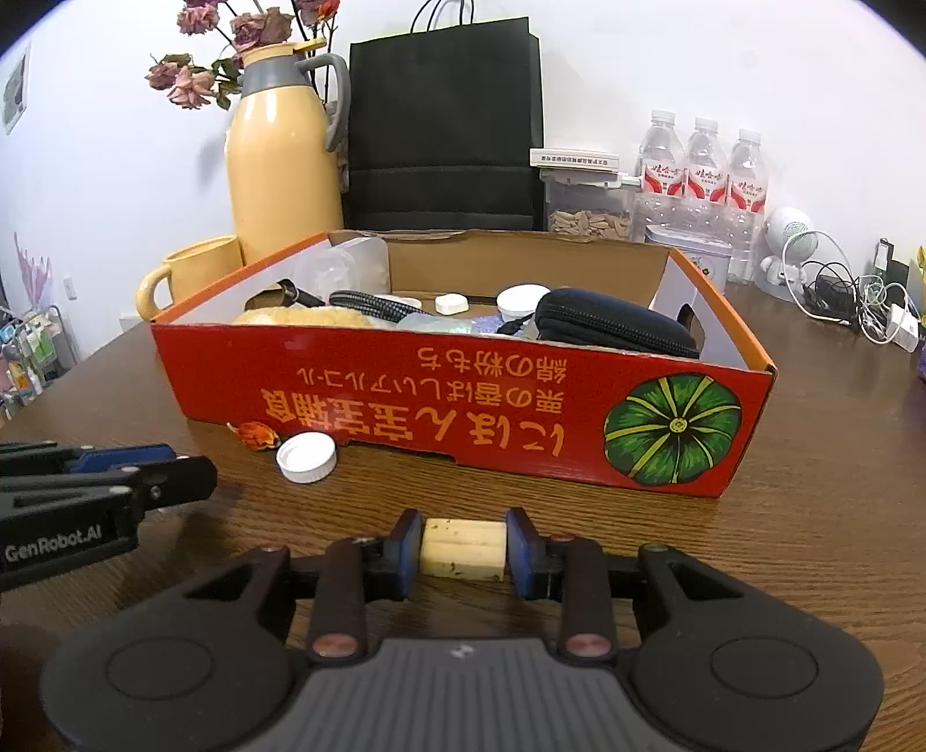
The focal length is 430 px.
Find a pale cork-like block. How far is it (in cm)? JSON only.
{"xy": [463, 549], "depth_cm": 15.2}
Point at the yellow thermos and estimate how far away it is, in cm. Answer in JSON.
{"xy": [283, 168], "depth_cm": 38.8}
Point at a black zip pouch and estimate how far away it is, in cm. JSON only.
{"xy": [613, 324], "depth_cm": 16.2}
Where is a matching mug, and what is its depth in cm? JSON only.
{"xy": [197, 272], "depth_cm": 38.5}
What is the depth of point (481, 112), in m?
0.421
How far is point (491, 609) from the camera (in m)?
0.144
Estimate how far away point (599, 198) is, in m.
0.430
